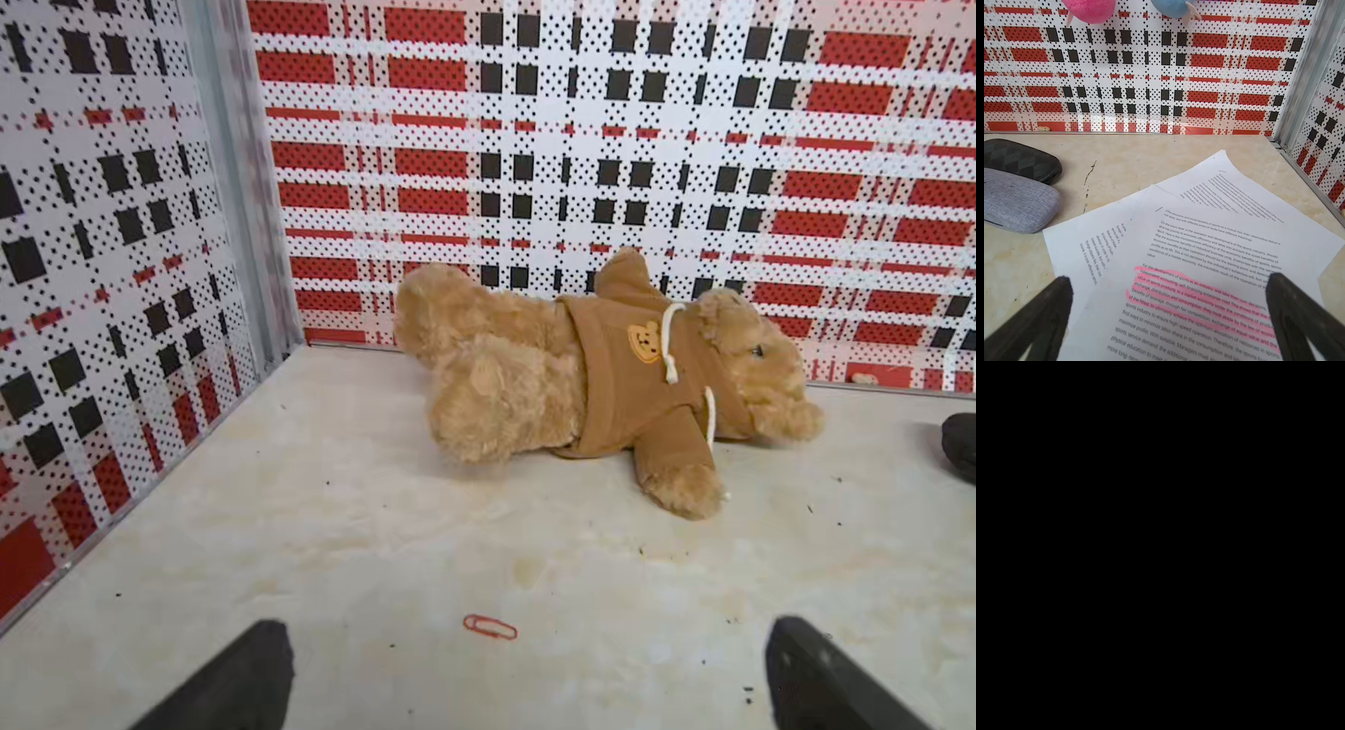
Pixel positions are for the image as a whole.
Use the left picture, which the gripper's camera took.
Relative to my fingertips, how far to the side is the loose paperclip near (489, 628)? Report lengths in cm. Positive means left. 1.8
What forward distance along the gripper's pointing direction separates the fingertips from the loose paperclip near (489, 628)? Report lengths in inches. 4.2
